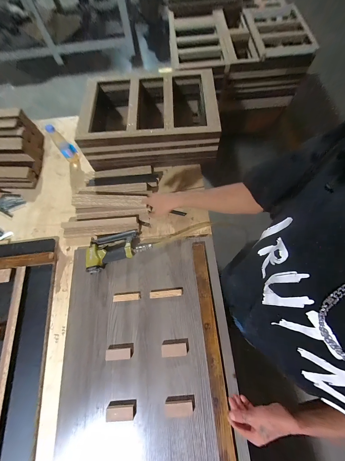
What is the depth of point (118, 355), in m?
0.59
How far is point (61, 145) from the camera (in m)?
0.82
